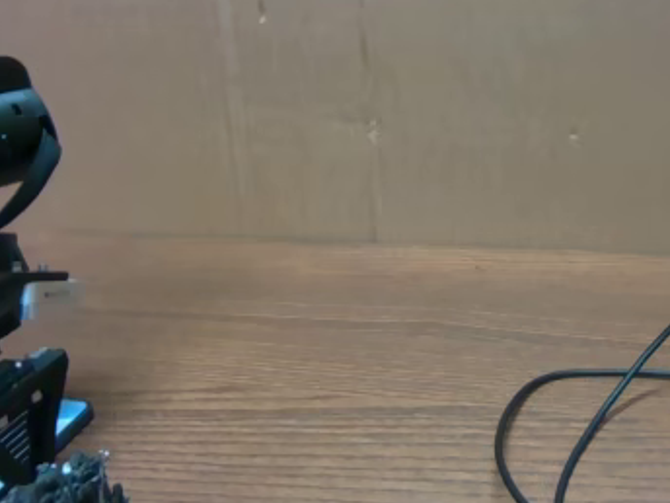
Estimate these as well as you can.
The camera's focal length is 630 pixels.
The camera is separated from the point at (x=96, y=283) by 0.635 meters.
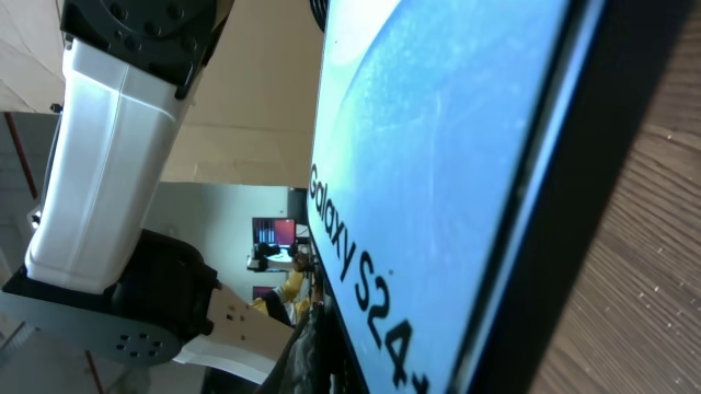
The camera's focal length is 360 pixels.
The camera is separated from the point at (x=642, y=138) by 0.214 meters.
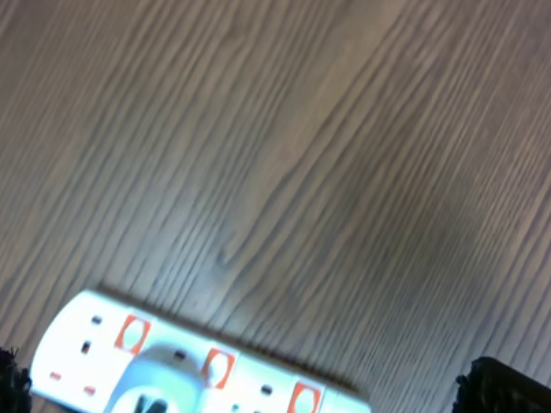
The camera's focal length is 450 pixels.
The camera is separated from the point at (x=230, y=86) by 0.294 meters.
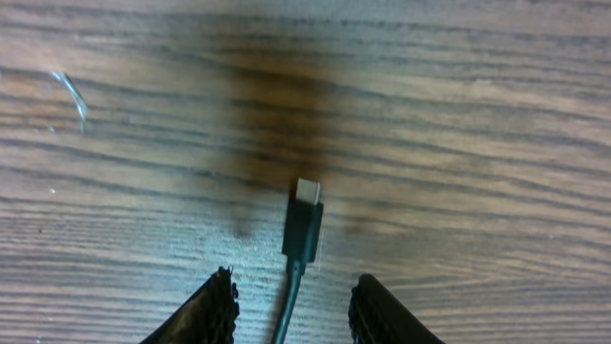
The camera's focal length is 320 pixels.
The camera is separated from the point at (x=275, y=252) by 0.115 meters.
